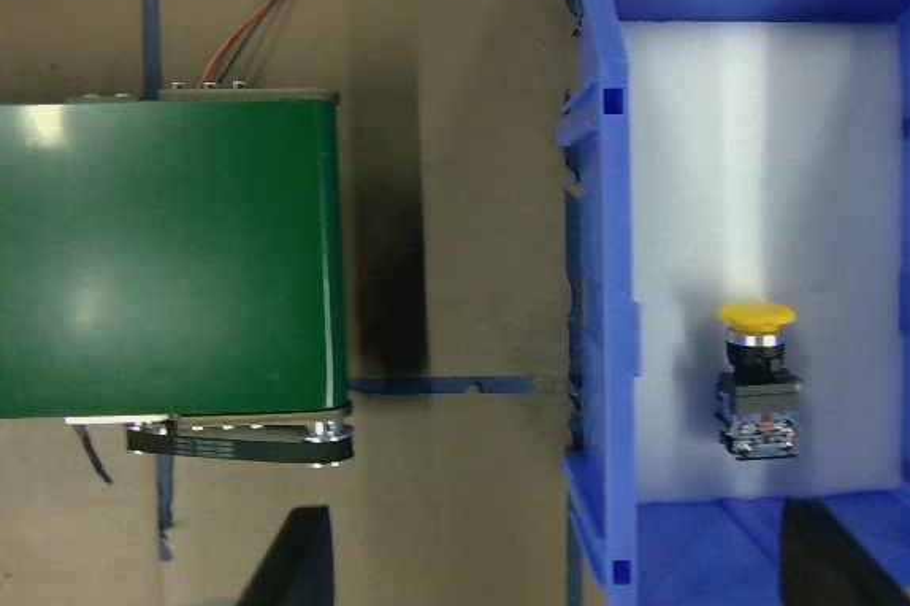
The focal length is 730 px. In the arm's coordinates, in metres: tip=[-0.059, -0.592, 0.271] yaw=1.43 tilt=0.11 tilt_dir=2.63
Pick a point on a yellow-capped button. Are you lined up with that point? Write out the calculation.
Yellow-capped button: pixel (753, 318)
Going straight down, the gripper lands at: (502, 360)
Error right in the image ≈ 0.125 m
Error up in the image ≈ 0.027 m
Image right, in the arm's axes = (cos(yaw), sin(yaw)) = (cos(1.43), sin(1.43)) = (0.140, 0.990)
Image up, in the arm's axes = (-sin(yaw), cos(yaw)) = (-0.990, 0.140)
Move = error right × image right + error up × image up = 0.125 × (0.140, 0.990) + 0.027 × (-0.990, 0.140) = (-0.009, 0.128) m
Goal = tip + move = (-0.059, -0.592) + (-0.009, 0.128) = (-0.068, -0.464) m
Length of the move = √((-0.009)² + 0.128²) = 0.128 m
Lined up (within 0.02 m)? 0.128 ≥ 0.02, so no
